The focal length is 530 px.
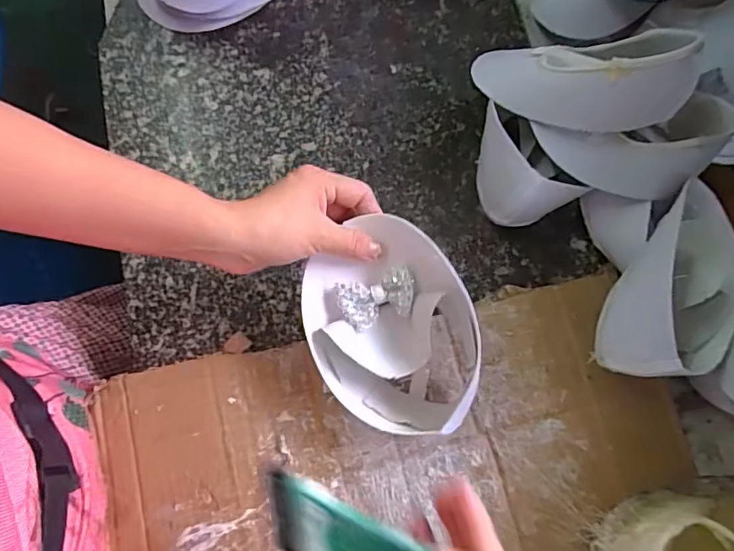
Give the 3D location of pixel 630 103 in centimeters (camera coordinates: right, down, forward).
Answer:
(18.2, -11.9, 36.4)

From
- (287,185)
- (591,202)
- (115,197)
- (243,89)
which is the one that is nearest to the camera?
(115,197)

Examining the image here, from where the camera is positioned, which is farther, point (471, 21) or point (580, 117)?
point (471, 21)

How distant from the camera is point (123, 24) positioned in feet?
1.592

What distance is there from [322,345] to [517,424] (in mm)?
161

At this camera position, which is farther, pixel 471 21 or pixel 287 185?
pixel 471 21

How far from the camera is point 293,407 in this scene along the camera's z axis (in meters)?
0.407

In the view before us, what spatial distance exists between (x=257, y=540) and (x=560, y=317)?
282 millimetres

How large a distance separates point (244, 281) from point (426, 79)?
238 mm

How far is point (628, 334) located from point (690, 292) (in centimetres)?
5.9

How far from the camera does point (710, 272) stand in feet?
1.266

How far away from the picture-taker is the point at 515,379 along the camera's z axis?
0.405 m

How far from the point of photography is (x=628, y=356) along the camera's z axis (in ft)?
1.211

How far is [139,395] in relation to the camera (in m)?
0.413

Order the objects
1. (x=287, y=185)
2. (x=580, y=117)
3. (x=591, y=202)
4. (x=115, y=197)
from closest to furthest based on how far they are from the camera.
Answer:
(x=115, y=197) < (x=287, y=185) < (x=580, y=117) < (x=591, y=202)

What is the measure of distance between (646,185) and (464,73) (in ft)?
0.592

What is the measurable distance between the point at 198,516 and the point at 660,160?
430 mm

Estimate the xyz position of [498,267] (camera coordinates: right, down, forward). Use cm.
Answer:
(10.8, -0.6, 43.2)

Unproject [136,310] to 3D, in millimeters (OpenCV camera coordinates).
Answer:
(-189, 28, 432)

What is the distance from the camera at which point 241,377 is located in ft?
1.346

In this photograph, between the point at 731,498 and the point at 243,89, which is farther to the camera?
the point at 243,89

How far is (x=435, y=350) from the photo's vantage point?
41.1cm

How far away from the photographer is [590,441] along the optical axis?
393mm
